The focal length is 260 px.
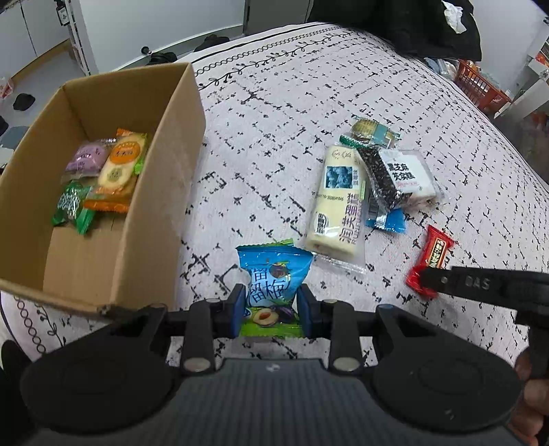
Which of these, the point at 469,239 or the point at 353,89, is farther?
the point at 353,89

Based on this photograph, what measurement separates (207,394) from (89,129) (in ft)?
1.004

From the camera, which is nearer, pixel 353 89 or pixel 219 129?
pixel 219 129

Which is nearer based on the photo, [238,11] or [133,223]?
[133,223]

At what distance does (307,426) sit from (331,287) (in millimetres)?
170

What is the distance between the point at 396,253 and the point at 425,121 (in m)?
0.245

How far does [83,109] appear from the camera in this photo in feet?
0.655

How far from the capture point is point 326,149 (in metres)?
0.274

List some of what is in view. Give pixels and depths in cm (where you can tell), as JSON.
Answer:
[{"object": "long cream roll", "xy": [338, 202], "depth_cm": 21.6}, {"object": "green-edged packet", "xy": [369, 132], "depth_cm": 25.7}, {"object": "clear-wrapped sesame cake", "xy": [400, 177]}, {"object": "cardboard box", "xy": [154, 220], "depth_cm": 14.0}, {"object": "small blue packet", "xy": [388, 221], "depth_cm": 22.5}, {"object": "blue plum-candy packet", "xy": [273, 283], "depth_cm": 14.2}]

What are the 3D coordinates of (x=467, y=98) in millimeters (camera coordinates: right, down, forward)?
(444, -295, 395)

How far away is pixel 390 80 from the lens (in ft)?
1.177

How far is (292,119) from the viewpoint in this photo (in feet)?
0.941

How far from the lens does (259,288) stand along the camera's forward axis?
0.142m

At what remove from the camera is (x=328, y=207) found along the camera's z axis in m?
0.216

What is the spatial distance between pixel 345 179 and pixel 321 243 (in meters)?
0.070

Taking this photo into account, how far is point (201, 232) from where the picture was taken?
22.0 centimetres

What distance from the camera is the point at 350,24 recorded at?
431 millimetres

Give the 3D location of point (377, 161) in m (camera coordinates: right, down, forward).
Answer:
(0.097, -0.062, 0.216)
